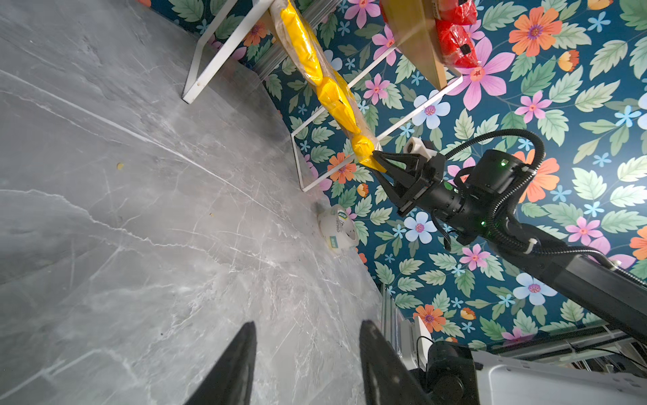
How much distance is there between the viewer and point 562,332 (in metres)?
0.57

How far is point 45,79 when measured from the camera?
0.622 ft

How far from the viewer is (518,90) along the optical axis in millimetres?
516

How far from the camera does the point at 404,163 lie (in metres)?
0.39

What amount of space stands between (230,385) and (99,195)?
0.20 metres

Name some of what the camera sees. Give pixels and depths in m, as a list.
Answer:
- shelf [220, 53]: 0.292 m

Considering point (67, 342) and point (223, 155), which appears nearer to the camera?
point (67, 342)

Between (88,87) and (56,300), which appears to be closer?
(56,300)

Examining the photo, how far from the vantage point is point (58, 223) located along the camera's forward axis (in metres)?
0.15

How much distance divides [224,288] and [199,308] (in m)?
0.03

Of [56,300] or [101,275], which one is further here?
[101,275]

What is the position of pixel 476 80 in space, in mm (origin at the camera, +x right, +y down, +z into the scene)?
(397, -280, 539)

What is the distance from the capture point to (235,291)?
0.813ft

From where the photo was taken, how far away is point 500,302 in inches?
24.03

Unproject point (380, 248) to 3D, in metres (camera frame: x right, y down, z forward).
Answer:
(0.216, 0.126, 0.699)

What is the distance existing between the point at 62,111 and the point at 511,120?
0.77m

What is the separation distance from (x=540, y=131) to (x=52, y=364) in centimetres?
81.2

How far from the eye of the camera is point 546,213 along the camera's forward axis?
1.771 feet
